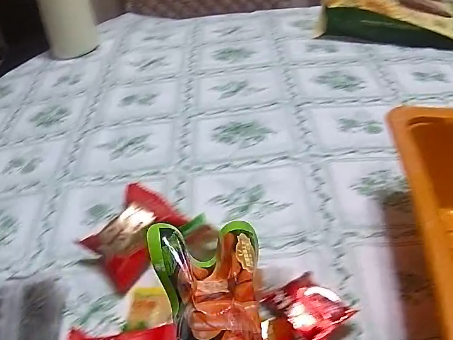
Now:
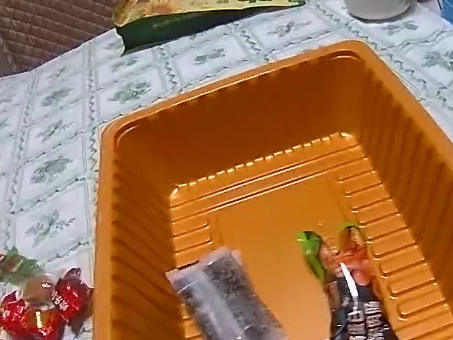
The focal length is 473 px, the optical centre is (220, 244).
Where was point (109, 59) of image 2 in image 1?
[299, 37]
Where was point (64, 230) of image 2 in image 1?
[274, 214]
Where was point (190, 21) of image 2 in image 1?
[400, 31]
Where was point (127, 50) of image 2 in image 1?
[324, 35]
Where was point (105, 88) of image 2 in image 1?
[303, 66]
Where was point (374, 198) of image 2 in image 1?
out of view
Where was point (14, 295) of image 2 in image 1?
hidden
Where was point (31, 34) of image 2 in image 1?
out of view
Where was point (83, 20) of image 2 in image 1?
out of view
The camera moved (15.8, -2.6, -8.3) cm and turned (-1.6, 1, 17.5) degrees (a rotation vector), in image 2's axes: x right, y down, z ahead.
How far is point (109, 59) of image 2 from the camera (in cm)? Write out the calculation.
In image 1: (299, 37)
Lens distortion: too large to triangulate
Estimated depth ≈ 60.7 cm
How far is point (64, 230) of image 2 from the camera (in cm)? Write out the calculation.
In image 1: (274, 214)
Lens distortion: too large to triangulate
Estimated depth ≈ 39.6 cm
